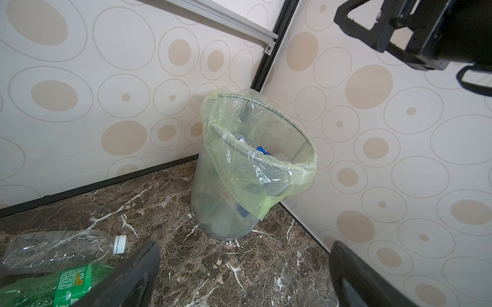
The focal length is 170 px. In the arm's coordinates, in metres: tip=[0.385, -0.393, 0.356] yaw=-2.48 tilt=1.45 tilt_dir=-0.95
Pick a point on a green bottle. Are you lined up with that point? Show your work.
Green bottle: pixel (53, 287)
Going straight down, the gripper lands: below the image
Offset right in the image: about -0.183 m
Offset up in the image: about 0.059 m
Image right, in the arm's axes = (cos(yaw), sin(yaw)) = (cos(-2.48), sin(-2.48)) = (-0.789, -0.614)
Image up, in the arm's axes = (-sin(yaw), cos(yaw)) = (0.614, -0.789)
Move = offset right * image right + offset up * image up = -0.183 * (-0.789, -0.614) + 0.059 * (0.614, -0.789) = (0.181, 0.066) m
New position = tip + move = (0.385, -0.393) + (0.181, 0.066) = (0.566, -0.327) m
Distance to move = sqrt(0.181^2 + 0.066^2) = 0.193 m
Lined up (within 0.02 m)? 0.193 >= 0.02, so no
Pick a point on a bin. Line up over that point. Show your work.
Bin: pixel (218, 212)
Going straight down, the gripper lands: below the image
Offset right in the image: about 0.036 m
Offset up in the image: about 0.215 m
Image right, in the arm's axes = (cos(yaw), sin(yaw)) = (cos(-2.48), sin(-2.48)) = (-0.789, -0.614)
Image up, in the arm's axes = (-sin(yaw), cos(yaw)) = (0.614, -0.789)
Move = offset right * image right + offset up * image up = 0.036 * (-0.789, -0.614) + 0.215 * (0.614, -0.789) = (0.104, -0.192) m
New position = tip + move = (0.385, -0.393) + (0.104, -0.192) = (0.489, -0.585) m
Distance to move = sqrt(0.104^2 + (-0.192)^2) = 0.218 m
Lined up already (within 0.02 m)? 0.218 >= 0.02, so no
